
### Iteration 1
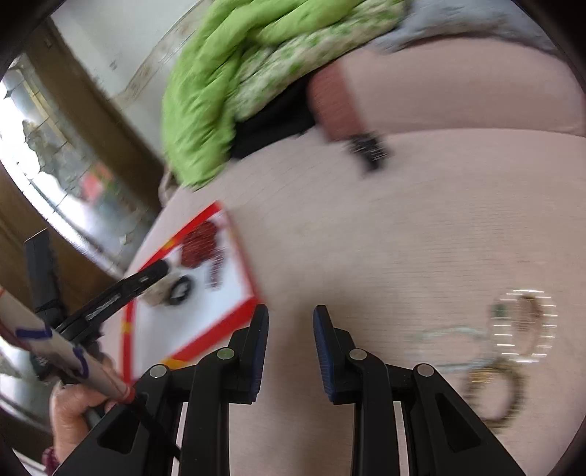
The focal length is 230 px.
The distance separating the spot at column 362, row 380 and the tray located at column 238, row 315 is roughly 17.1 centimetres.

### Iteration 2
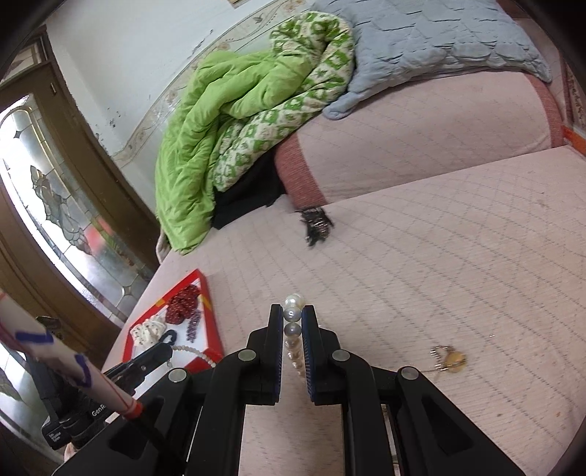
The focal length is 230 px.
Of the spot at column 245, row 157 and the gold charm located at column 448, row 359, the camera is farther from the spot at column 245, row 157.
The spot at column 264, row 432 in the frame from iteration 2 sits 18.0 centimetres from the camera.

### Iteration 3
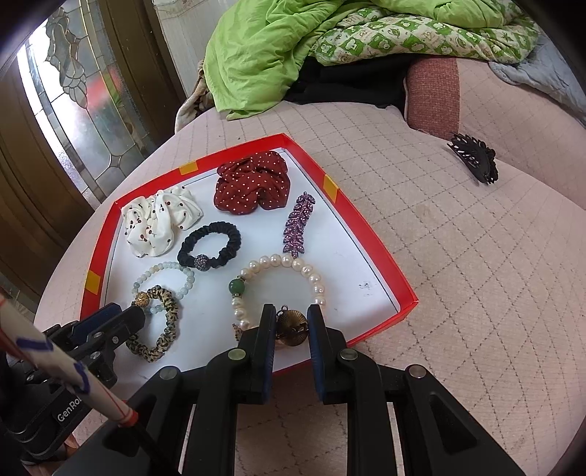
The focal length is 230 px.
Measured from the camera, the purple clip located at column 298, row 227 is 18.5 centimetres away.
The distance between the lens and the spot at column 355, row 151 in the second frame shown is 41.0 centimetres.

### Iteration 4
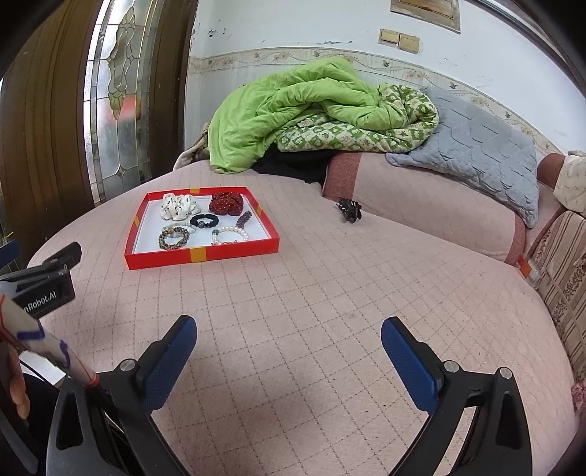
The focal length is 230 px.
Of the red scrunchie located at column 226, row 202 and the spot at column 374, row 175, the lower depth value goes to the red scrunchie located at column 226, row 202.
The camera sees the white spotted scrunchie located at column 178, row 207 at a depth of 41.0 centimetres.
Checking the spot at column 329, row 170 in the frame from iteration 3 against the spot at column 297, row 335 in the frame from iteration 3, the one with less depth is the spot at column 297, row 335 in the frame from iteration 3.
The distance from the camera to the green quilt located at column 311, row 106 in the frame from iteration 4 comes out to 68.6 centimetres.
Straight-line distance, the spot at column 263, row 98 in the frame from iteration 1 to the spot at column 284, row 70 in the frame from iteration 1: 8.9 centimetres.
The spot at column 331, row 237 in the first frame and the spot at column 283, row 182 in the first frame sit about 17.7 centimetres from each other.
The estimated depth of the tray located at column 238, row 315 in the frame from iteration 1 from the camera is 21.7 centimetres.
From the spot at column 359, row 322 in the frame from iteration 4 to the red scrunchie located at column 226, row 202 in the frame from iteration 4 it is 35.0 centimetres.
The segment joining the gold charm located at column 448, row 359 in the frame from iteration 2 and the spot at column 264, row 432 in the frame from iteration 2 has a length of 19.5 centimetres.
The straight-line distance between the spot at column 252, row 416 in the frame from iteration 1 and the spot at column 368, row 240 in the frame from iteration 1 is 21.2 centimetres.
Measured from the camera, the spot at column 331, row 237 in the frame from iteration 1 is 25.8 centimetres away.
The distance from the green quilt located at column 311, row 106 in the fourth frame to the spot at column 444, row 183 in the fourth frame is 52.6 centimetres.
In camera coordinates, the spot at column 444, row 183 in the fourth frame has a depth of 56.5 centimetres.
